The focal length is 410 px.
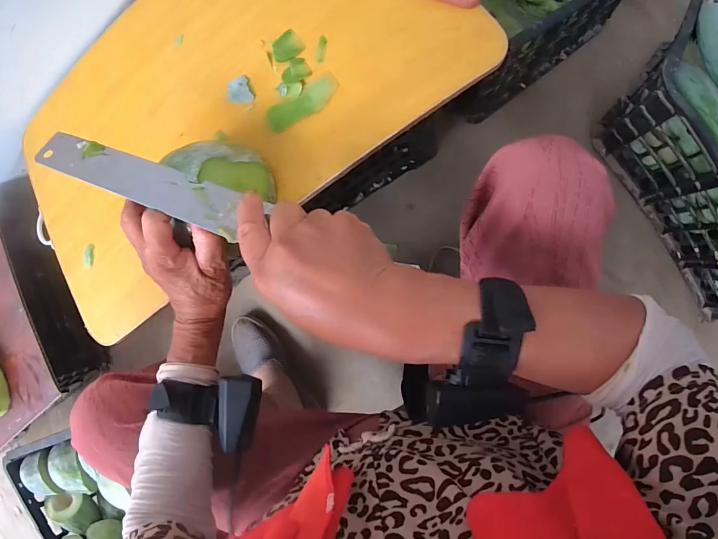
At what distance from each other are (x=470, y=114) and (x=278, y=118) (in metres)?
0.390

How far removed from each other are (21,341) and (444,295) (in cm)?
66.4

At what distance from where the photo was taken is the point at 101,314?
434 millimetres

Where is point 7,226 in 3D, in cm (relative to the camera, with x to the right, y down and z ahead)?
(-66.2, -8.8, 55.4)

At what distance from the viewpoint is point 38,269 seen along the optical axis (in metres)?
0.698

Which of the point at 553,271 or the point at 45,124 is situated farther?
the point at 45,124

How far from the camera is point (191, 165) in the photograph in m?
0.305

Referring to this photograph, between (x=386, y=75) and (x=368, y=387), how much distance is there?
52.1 cm

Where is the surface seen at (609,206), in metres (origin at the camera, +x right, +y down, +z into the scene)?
(0.227, -0.054, 0.309)

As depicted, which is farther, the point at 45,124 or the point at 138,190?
the point at 45,124

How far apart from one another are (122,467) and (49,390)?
0.316m

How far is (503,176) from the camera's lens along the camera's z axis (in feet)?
1.069

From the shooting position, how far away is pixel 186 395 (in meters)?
0.308

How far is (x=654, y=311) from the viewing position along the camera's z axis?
0.214 metres

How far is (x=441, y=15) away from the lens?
1.151ft

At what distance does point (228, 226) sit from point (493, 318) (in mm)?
196

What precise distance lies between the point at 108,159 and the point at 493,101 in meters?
0.581

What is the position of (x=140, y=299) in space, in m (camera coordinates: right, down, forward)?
(-0.248, 0.035, 0.415)

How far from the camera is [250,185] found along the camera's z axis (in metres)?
0.343

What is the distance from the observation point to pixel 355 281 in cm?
24.5
